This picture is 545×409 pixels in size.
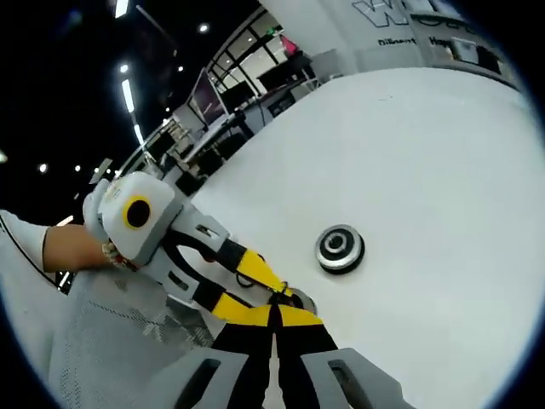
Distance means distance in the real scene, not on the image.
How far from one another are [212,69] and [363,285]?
5.088 metres

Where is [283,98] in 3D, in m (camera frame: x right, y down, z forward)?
(0.103, -1.456, 1.880)

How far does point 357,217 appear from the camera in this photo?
0.566ft

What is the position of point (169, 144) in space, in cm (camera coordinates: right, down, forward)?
(-206.7, -140.9, 288.4)

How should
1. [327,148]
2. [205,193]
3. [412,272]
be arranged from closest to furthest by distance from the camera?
[412,272], [327,148], [205,193]

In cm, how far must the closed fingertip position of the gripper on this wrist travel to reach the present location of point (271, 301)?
2.2

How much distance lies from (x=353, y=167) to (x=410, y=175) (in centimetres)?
8.3

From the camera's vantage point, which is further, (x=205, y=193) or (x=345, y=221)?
(x=205, y=193)

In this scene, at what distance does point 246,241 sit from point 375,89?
0.580 m

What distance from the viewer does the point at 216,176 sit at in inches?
21.43

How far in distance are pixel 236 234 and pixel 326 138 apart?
248mm

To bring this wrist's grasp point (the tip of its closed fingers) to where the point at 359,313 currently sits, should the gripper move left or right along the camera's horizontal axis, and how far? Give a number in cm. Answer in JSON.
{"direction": "right", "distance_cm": 6.1}

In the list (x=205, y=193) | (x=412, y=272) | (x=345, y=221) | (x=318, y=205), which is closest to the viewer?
(x=412, y=272)

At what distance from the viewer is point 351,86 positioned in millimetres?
530

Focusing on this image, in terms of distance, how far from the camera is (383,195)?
6.65 inches

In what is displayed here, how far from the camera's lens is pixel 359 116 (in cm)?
31.7

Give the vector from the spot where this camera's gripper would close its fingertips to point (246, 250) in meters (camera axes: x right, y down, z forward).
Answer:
(-0.027, -0.034, 0.018)

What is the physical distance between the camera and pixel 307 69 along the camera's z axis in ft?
5.869

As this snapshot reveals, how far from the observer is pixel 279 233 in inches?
8.73

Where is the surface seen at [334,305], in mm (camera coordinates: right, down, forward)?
(48, 73, 129)

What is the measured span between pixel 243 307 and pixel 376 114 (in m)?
0.404

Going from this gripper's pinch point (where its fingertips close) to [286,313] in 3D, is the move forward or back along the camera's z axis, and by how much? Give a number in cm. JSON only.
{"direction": "back", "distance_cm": 3.5}

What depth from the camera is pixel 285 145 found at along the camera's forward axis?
403 millimetres

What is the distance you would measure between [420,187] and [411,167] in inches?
1.43

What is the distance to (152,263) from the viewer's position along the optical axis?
13.7 cm

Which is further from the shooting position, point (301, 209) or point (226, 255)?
point (301, 209)

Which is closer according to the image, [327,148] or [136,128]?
[327,148]
